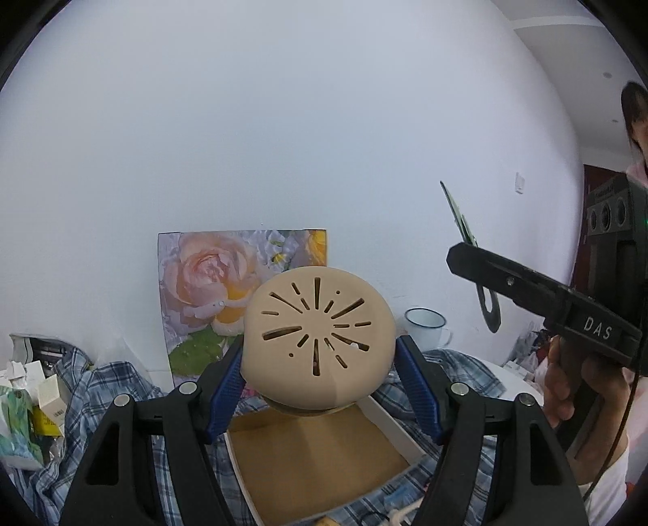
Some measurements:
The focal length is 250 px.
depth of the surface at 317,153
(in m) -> The camera is 0.450 m from the surface at 317,153.
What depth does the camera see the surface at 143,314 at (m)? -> Roughly 0.385 m from the viewpoint.
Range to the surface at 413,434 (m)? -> Maybe 0.327 m.
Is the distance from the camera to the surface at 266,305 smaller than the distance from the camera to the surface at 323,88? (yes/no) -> Yes.
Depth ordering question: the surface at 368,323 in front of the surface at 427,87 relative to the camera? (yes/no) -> Yes.
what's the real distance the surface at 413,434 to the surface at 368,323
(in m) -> About 0.344 m.
